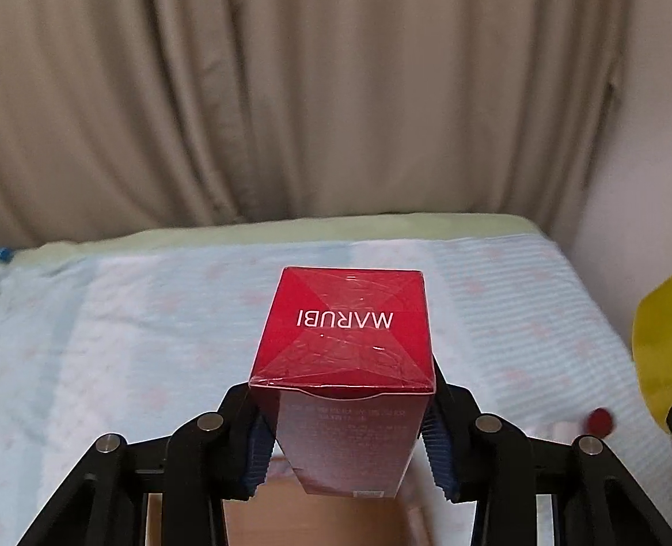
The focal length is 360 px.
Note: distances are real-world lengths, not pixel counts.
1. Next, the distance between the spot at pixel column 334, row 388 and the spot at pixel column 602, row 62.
Best guess: 92.2 centimeters.
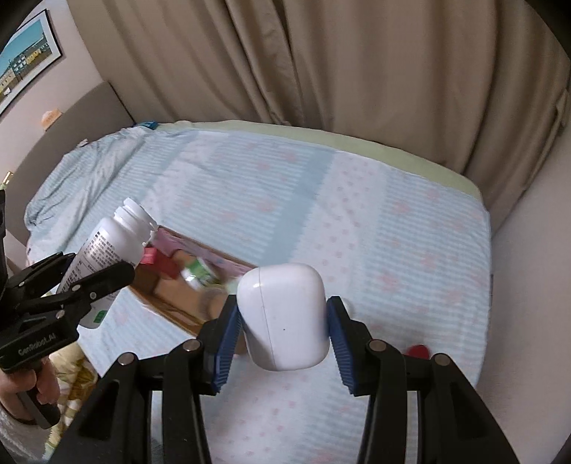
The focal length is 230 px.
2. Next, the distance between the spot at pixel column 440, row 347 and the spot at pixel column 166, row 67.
Best guess: 134.5 centimeters.
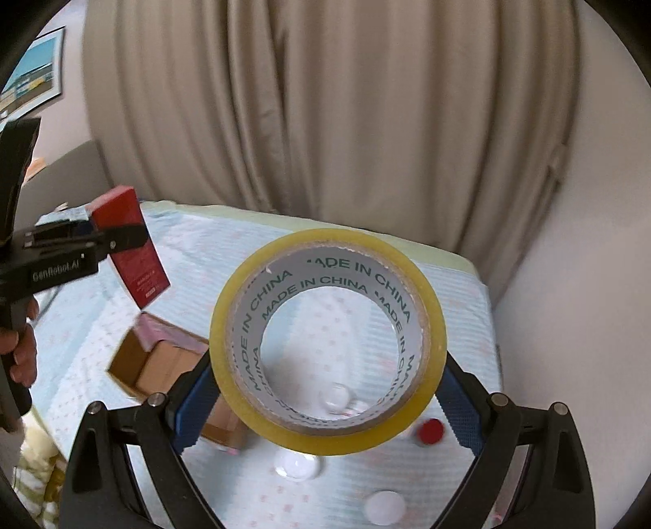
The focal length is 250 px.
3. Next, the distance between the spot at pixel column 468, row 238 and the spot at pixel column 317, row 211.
Best guess: 54.5 centimeters.
